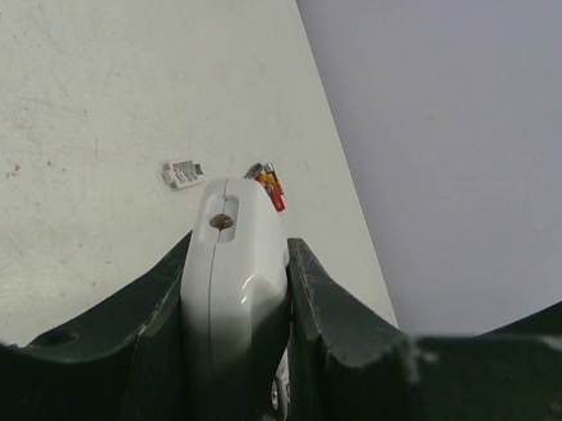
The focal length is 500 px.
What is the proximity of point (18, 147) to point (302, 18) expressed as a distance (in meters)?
0.742

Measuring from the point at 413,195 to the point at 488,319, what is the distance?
0.716 ft

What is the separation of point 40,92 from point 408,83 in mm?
651

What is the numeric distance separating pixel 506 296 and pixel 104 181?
0.636 m

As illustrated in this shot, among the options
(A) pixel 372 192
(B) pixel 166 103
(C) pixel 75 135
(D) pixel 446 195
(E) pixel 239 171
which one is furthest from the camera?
(A) pixel 372 192

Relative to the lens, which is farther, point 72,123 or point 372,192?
point 372,192

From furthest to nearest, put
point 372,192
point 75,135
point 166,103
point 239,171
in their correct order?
1. point 372,192
2. point 239,171
3. point 166,103
4. point 75,135

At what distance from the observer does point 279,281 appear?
105 millimetres

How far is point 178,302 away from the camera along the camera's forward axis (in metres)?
0.095

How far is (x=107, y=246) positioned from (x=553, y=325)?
25.4 centimetres

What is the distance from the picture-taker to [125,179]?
0.358 metres

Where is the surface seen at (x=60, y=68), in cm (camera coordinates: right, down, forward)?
(-15.1, -9.8, 33.4)

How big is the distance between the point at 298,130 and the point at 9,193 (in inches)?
18.29

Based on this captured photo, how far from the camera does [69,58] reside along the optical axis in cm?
34.5

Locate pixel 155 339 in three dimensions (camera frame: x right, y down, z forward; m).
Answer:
(-0.019, 0.020, 0.077)

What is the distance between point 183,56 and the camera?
19.00 inches

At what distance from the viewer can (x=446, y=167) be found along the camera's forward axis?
802 mm

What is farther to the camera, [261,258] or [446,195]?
[446,195]

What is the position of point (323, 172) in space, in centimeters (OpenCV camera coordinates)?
(6.1, -5.5, 72.6)

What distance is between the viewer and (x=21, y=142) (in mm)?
288

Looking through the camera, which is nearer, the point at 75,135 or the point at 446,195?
the point at 75,135

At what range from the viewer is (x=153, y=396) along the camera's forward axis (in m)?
0.077

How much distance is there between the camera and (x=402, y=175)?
832mm
